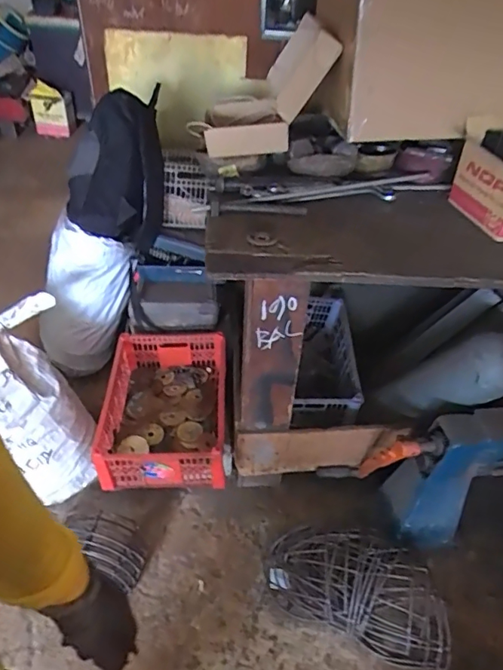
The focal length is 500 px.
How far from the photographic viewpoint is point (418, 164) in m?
1.25

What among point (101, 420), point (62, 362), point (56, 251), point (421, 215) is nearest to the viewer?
point (421, 215)

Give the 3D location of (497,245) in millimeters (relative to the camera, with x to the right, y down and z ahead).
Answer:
(533, -195, 1100)

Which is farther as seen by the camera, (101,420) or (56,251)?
(56,251)

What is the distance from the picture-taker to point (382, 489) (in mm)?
1356

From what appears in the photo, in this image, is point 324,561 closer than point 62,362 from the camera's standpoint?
Yes

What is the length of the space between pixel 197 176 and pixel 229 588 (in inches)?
43.31

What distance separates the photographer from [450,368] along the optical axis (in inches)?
46.52

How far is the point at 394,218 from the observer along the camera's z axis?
3.867 ft

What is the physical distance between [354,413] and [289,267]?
1.939 ft

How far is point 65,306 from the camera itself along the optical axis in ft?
4.91

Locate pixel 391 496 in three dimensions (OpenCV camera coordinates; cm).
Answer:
(37.1, 43.0, 133.7)

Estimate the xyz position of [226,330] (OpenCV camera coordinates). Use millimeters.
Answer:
(-80, -14, 1611)

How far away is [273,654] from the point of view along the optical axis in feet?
3.77

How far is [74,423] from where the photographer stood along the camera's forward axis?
51.96 inches

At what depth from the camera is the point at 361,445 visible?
1324mm

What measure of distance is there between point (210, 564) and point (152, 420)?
406 mm

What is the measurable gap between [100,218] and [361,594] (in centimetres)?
114.1

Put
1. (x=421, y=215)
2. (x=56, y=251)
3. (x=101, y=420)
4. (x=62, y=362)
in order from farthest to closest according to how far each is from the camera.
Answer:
(x=62, y=362) → (x=56, y=251) → (x=101, y=420) → (x=421, y=215)

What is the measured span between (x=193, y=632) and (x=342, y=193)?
1104 millimetres

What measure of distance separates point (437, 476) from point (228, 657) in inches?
25.18

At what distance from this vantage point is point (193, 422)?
1379mm
